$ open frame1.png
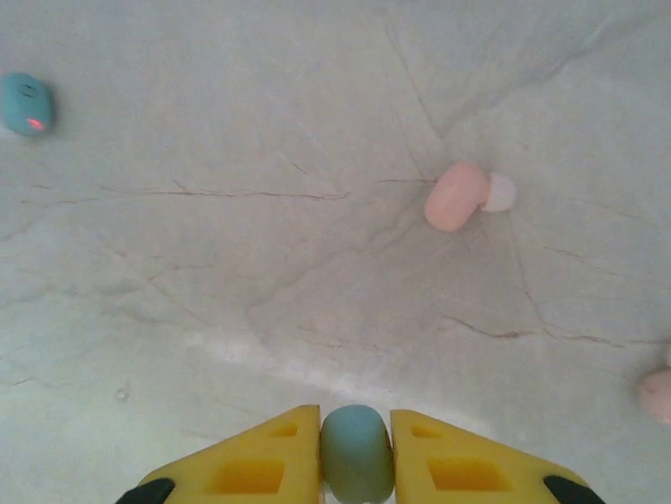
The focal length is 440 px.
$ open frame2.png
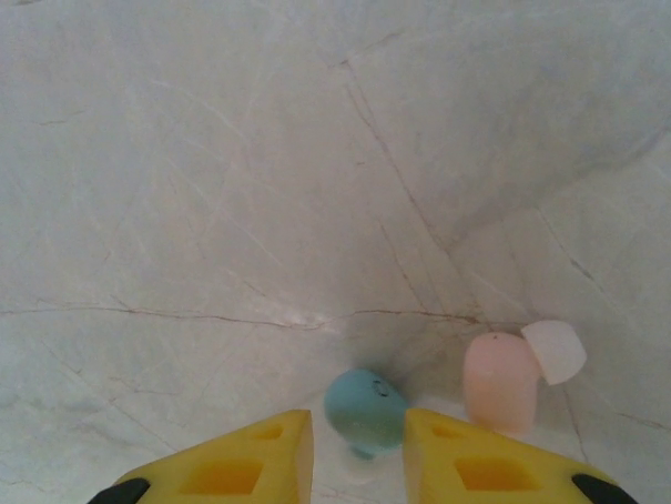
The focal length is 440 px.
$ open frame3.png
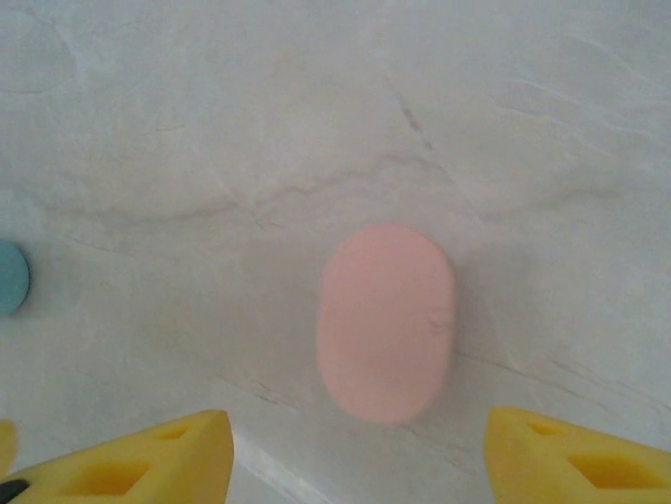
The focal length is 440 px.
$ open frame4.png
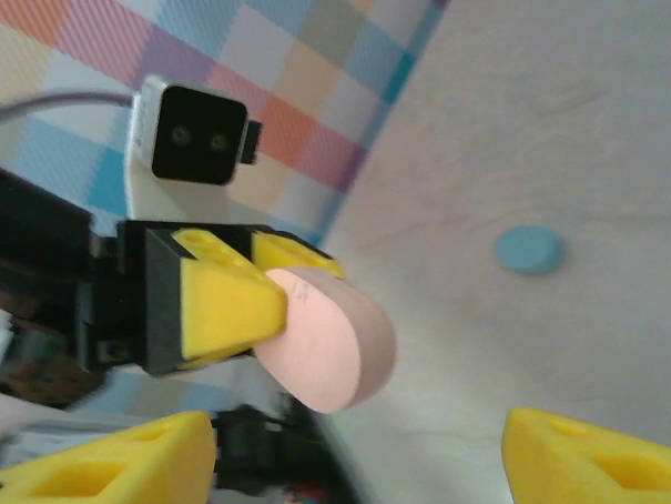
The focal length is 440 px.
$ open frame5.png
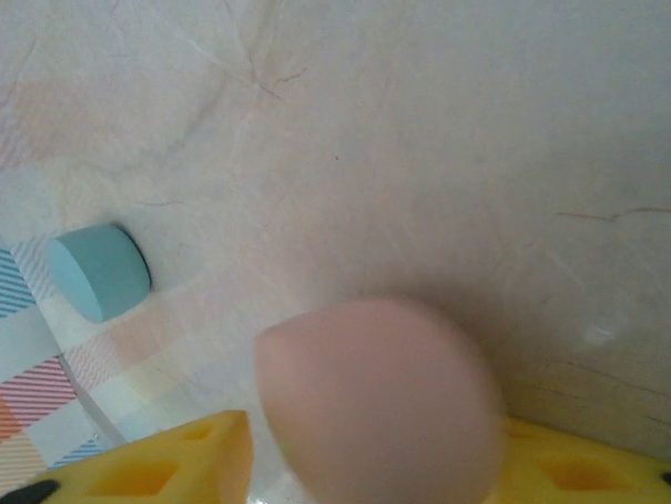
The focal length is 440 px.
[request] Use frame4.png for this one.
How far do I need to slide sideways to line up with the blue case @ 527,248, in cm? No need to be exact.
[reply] Right 15 cm.
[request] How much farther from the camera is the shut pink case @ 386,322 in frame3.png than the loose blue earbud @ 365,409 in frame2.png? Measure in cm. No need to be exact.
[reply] 3 cm.
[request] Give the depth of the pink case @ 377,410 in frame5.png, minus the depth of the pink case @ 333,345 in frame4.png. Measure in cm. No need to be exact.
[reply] -7 cm.
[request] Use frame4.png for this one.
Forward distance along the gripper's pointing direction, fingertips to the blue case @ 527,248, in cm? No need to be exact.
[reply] 29 cm.
